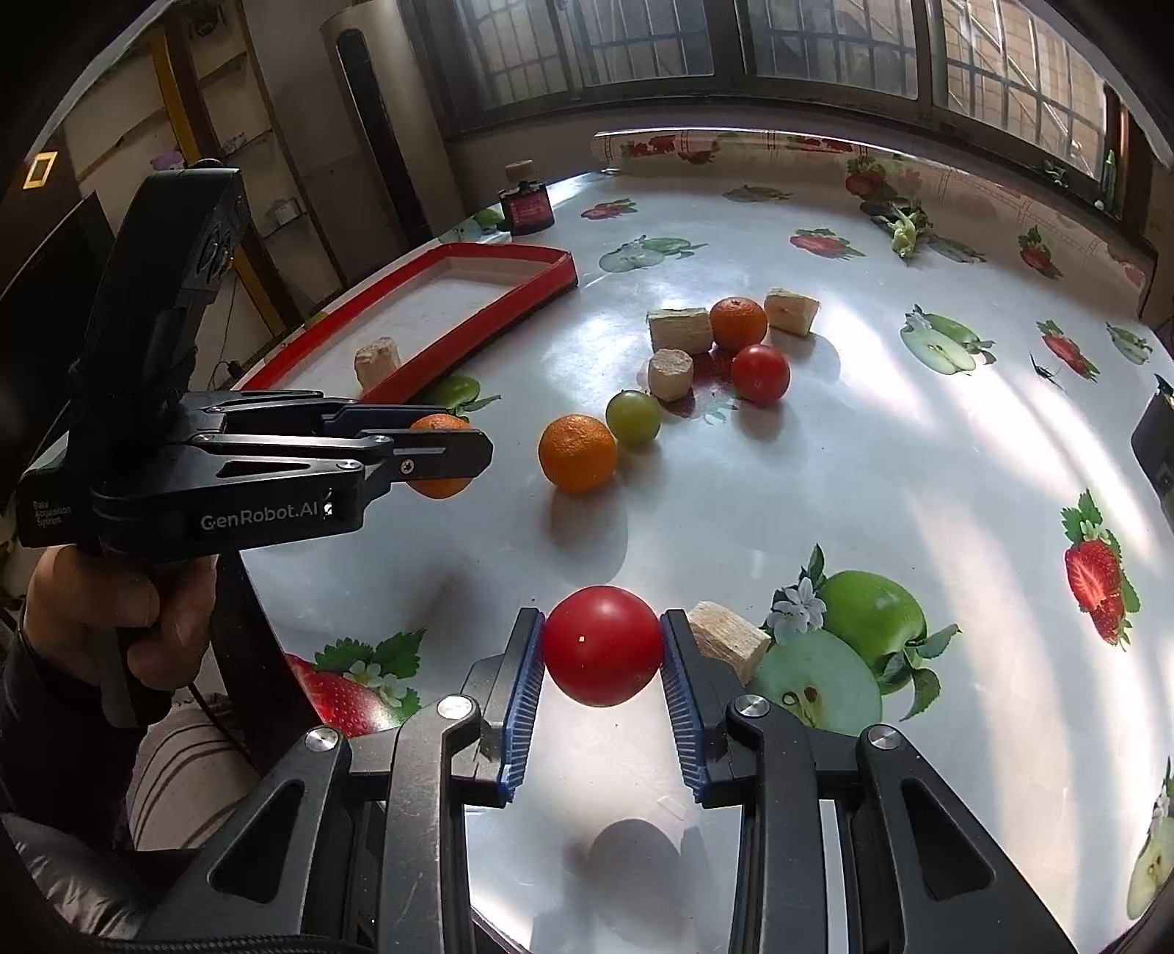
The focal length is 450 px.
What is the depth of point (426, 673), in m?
0.167
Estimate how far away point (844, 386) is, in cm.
22.5
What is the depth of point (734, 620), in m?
0.137
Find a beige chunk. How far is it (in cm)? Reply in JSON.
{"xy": [682, 329], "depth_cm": 24.3}
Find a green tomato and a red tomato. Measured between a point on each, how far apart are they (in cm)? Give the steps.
Green tomato: at (633, 415), depth ≈ 20.7 cm
Red tomato: at (601, 637), depth ≈ 10.3 cm
Gap across the image ≈ 7.4 cm
Depth gap = 20.7 − 10.3 = 10.4 cm
Total distance = √(gap across the image² + depth gap²) = √(7.4² + 10.4²) = 12.8 cm
